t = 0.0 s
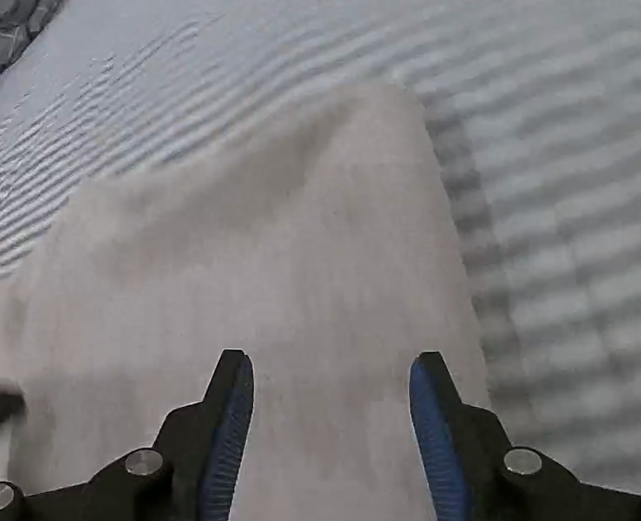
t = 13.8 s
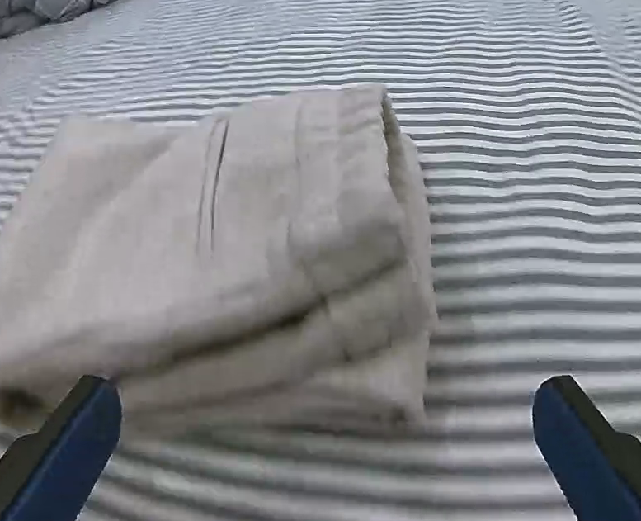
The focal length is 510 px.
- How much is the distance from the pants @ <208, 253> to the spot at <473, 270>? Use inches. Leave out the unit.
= 6.1
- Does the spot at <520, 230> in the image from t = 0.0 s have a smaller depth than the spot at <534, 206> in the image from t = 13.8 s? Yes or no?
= Yes.
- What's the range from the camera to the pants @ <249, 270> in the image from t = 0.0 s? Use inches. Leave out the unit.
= 9.0
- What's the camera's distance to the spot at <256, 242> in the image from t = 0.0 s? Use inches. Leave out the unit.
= 9.2
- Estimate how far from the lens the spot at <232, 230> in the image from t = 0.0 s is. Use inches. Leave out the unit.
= 9.7
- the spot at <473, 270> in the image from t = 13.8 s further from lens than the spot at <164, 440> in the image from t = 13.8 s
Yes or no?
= Yes.
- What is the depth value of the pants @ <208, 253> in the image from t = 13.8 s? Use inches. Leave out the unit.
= 9.7
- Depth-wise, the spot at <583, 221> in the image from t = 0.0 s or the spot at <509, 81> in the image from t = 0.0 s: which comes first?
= spot at <583, 221> in the image from t = 0.0 s
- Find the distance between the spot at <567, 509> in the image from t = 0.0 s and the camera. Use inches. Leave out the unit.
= 2.5
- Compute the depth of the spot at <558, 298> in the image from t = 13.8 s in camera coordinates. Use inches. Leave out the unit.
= 10.8
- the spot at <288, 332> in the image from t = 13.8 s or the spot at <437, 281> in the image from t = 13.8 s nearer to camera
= spot at <288, 332> in the image from t = 13.8 s
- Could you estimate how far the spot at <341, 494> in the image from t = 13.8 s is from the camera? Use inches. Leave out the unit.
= 8.6
